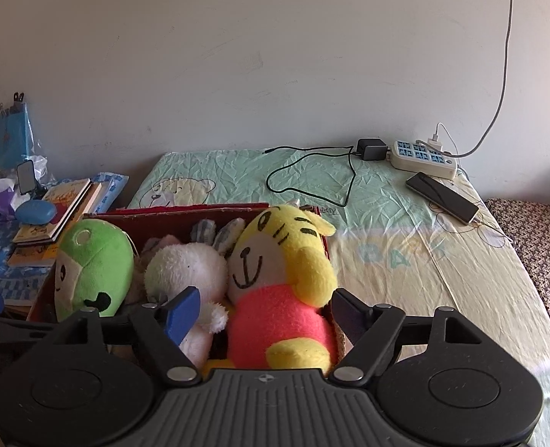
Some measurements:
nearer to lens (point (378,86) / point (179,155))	point (378,86)
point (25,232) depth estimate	17.3 inches
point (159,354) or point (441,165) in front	point (159,354)
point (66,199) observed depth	20.3 inches
